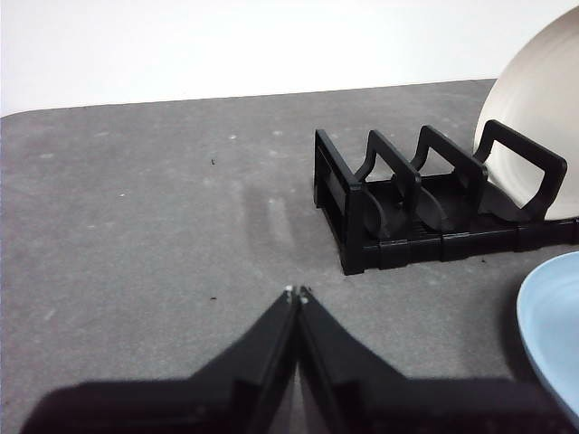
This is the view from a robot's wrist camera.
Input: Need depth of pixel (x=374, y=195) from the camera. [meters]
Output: 0.410 meters
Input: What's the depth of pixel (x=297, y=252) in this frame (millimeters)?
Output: 351 millimeters
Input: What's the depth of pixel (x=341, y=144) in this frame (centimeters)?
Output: 55.9 centimeters
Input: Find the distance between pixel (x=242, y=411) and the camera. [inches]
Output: 2.4 inches
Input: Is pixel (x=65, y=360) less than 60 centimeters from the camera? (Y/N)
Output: Y
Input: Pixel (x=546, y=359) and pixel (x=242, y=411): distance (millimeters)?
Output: 253 millimeters
